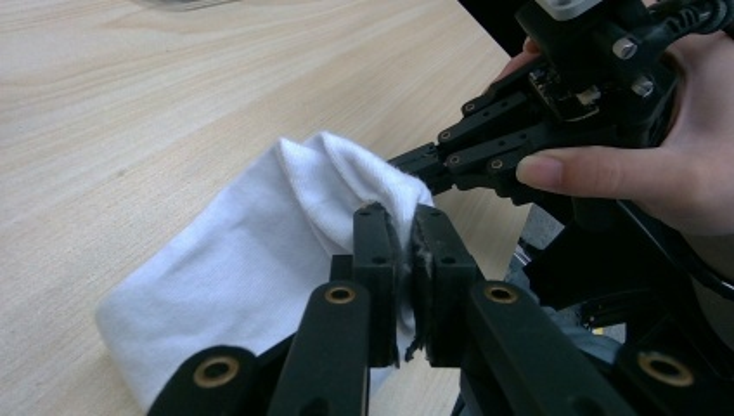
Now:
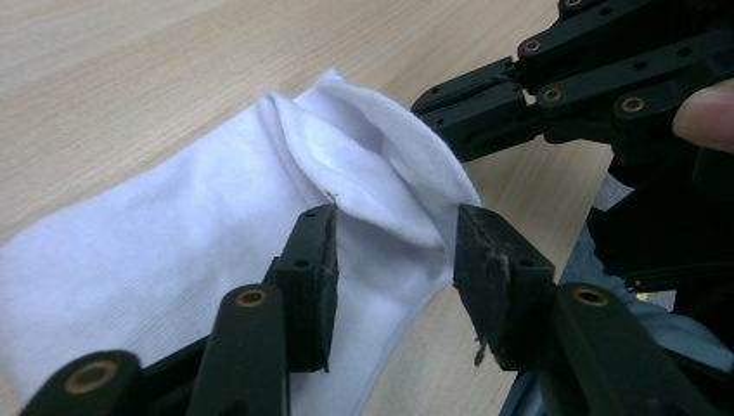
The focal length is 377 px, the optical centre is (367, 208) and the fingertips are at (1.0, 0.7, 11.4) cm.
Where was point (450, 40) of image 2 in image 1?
[396, 128]
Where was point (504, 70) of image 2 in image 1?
[429, 150]
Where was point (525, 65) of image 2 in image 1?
[442, 147]
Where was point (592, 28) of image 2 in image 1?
[480, 124]
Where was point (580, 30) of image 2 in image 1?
[473, 125]
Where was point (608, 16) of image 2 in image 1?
[488, 116]
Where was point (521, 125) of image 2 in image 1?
[440, 179]
